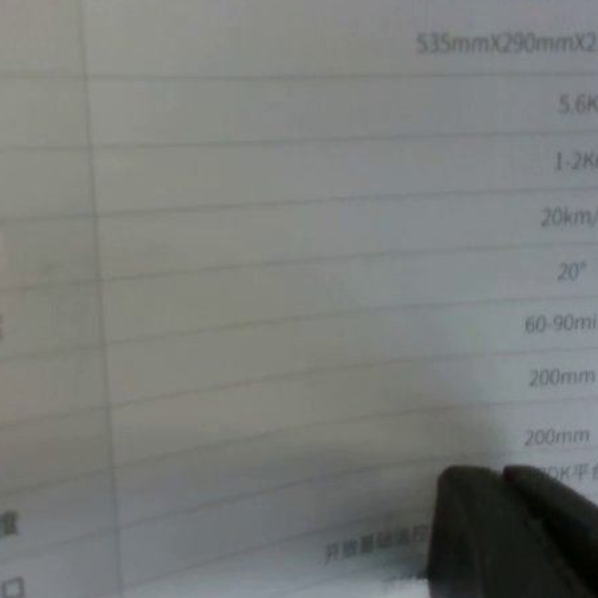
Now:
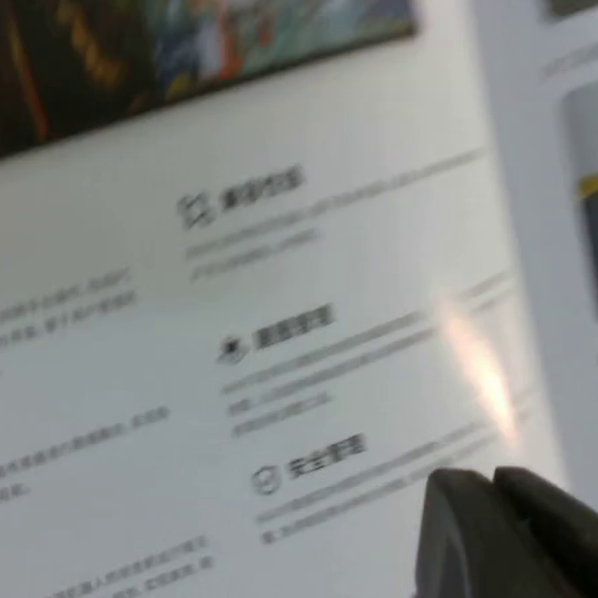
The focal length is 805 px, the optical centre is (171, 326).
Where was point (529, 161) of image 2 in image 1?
out of view
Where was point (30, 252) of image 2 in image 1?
out of view
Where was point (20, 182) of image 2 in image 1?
out of view
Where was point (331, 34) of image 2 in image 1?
out of view
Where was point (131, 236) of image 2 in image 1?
out of view
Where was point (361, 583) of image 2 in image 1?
out of view
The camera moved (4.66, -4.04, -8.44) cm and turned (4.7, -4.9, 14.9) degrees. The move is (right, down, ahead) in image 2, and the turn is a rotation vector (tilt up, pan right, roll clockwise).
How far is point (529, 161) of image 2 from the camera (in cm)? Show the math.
Same point in image 1: out of view, so can't triangulate
Depth by eye ≈ 23.3 cm
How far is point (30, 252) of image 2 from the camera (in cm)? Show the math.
Same point in image 1: out of view, so can't triangulate
Depth by eye ≈ 18.4 cm
